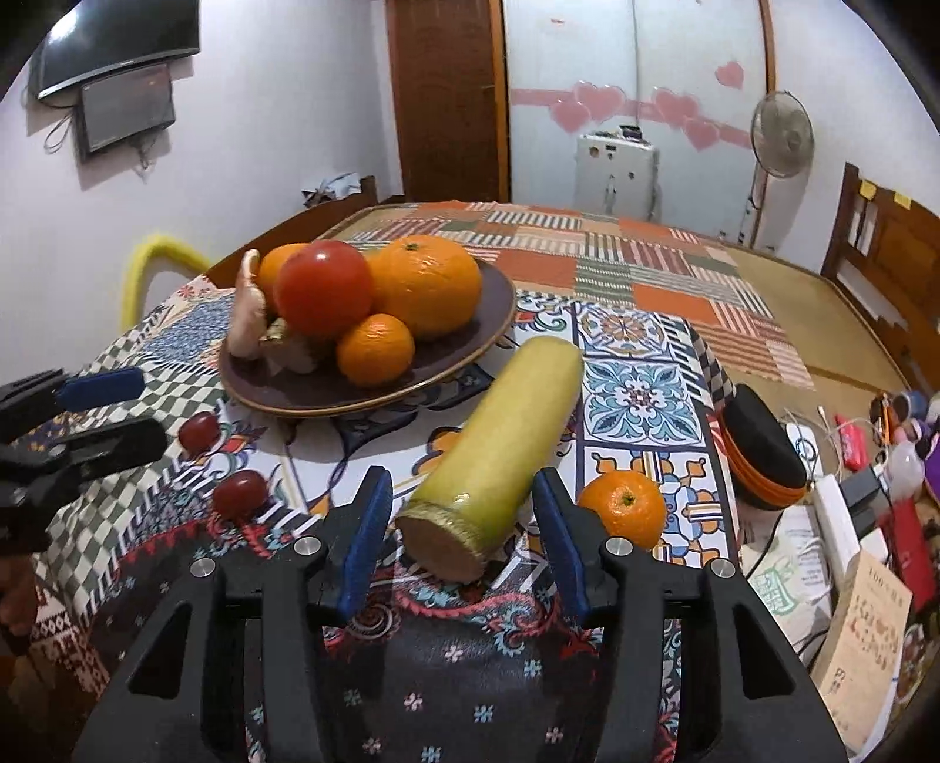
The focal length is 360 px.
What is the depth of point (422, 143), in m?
2.283
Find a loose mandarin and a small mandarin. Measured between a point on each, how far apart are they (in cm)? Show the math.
Loose mandarin: pixel (623, 508), depth ~ 10.5 cm
Small mandarin: pixel (375, 350), depth ~ 15.7 cm
Offset in the image plane ~ 10.6 cm
Depth offset = 15.7 - 10.5 = 5.2 cm
Straight-line distance = sqrt(offset in the image plane**2 + depth offset**2) = sqrt(10.6**2 + 5.2**2) = 11.8 cm
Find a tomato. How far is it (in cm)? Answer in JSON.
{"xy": [322, 288], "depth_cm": 14.4}
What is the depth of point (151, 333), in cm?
30.8
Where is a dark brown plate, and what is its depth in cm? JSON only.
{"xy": [470, 329], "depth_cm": 20.1}
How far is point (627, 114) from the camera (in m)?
1.336
